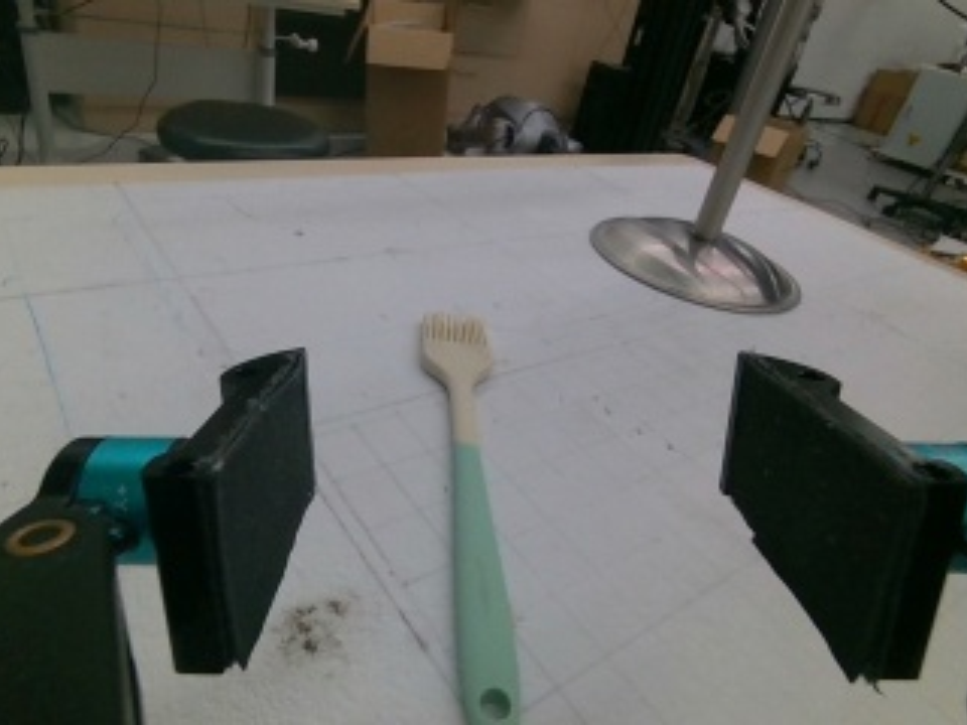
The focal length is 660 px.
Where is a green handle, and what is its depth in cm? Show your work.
Pixel: (485, 617)
Edges: (453, 587), (504, 582)
Span in pixels = √((504 - 453)² + (587 - 582)²) = 51 px
True span ≈ 1.6 cm
Depth = focal length · true span / span in pixels = 660 · 1.6 / 51 = 20.7 cm
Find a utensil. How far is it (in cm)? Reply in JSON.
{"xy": [454, 339], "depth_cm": 30.9}
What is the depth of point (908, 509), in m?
0.067
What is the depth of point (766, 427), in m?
0.095
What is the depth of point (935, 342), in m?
0.421
